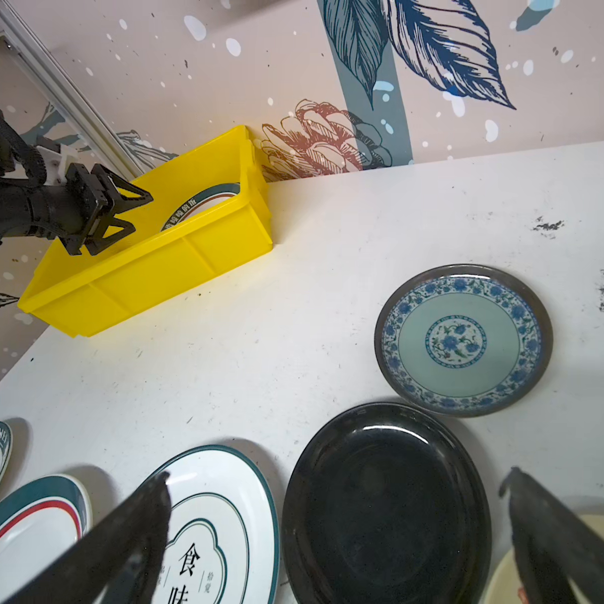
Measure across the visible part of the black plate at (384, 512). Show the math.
Actual span: about 15.0 cm
Edges: (284, 503), (487, 503)
Apparent span = 487 - 284 = 203 px
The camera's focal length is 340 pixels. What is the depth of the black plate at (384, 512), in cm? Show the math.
Distance from the camera = focal length * actual span / apparent span = 340 * 15.0 / 203 = 25.1 cm
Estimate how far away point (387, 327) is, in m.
0.34
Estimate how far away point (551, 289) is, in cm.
31.8
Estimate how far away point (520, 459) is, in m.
0.25
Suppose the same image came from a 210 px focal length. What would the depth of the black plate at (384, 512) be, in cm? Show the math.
Distance from the camera = focal length * actual span / apparent span = 210 * 15.0 / 203 = 15.5 cm
